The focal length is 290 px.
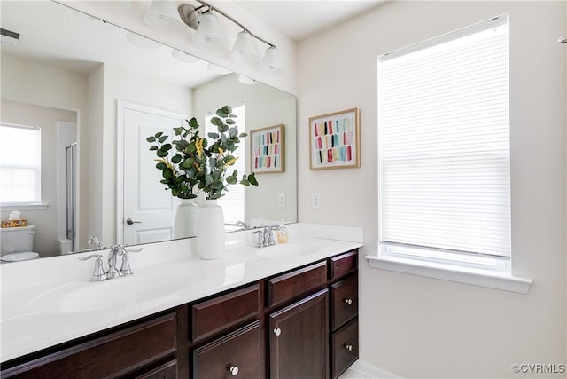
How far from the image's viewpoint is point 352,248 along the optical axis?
1822 mm

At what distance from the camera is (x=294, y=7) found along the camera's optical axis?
6.02ft

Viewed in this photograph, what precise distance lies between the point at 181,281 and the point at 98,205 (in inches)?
19.8

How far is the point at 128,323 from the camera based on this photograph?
2.73ft

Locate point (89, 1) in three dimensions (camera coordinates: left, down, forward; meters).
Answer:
(0.81, -0.79, 1.21)

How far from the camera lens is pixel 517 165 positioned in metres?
1.40

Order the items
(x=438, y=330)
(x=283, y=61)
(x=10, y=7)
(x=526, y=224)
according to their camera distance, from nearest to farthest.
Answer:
1. (x=10, y=7)
2. (x=526, y=224)
3. (x=438, y=330)
4. (x=283, y=61)

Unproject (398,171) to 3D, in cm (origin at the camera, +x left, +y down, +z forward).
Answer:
(-72, -11, 181)

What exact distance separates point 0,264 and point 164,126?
851mm

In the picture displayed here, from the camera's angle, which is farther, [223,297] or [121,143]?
[121,143]

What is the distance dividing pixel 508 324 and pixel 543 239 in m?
0.45

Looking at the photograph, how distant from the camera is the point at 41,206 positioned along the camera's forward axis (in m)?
1.13

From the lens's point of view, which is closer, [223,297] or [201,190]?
[223,297]

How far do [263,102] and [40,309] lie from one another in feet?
5.32

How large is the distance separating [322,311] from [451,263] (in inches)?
30.5

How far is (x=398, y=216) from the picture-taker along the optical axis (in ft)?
5.94

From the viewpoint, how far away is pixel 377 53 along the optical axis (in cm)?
186

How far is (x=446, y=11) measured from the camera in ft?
5.28

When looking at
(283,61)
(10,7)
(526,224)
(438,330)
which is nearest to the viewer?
(10,7)

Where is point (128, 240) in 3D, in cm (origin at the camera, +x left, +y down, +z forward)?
(72, 24, 135)

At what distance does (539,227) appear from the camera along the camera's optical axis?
4.41 ft

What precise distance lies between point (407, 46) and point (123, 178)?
69.0 inches

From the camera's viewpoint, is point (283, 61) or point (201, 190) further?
point (283, 61)
